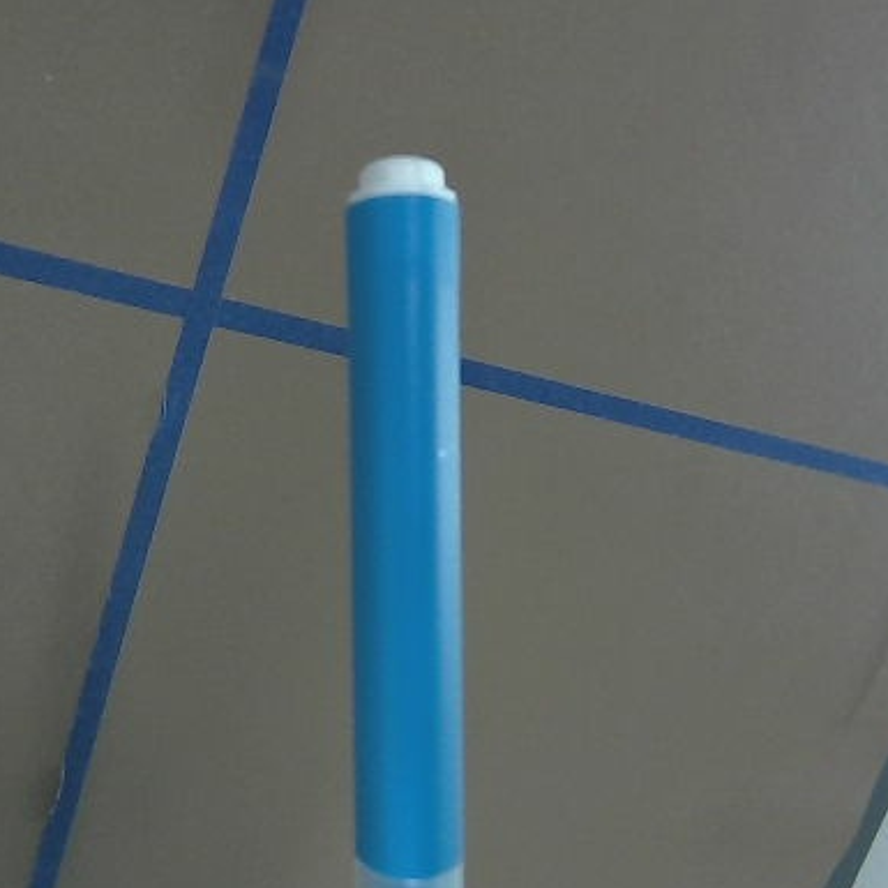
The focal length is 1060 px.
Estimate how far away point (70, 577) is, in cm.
37.5
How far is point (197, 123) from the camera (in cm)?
33.7
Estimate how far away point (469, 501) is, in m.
0.414
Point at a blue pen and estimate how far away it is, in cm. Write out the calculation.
Location: (402, 208)
Endpoints: (355, 574), (461, 573)
Size in pixels = √((461 − 355)² + (574 − 573)²) = 106 px
Real size ≈ 1.4 cm
Distance from the camera = focal length × real size ÷ size in pixels = 1060 × 1.4 ÷ 106 = 14.0 cm
